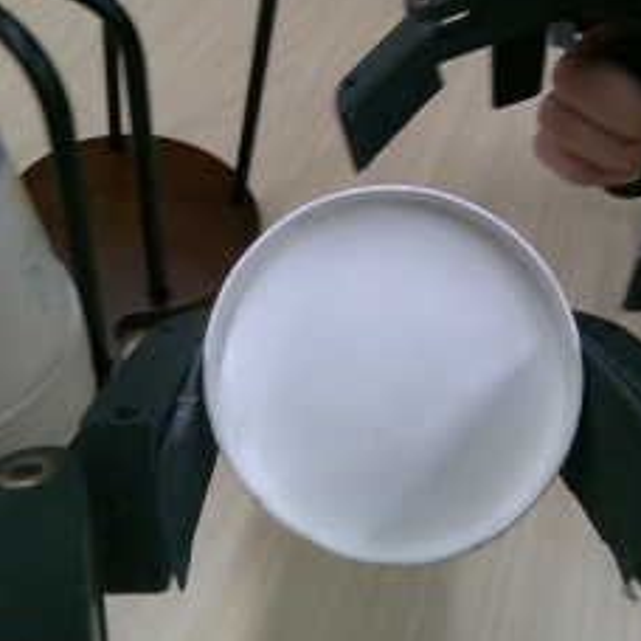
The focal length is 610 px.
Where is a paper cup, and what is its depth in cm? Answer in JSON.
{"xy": [392, 347], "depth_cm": 8.5}
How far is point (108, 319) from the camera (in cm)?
22.7
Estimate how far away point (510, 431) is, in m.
0.083
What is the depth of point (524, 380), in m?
0.084
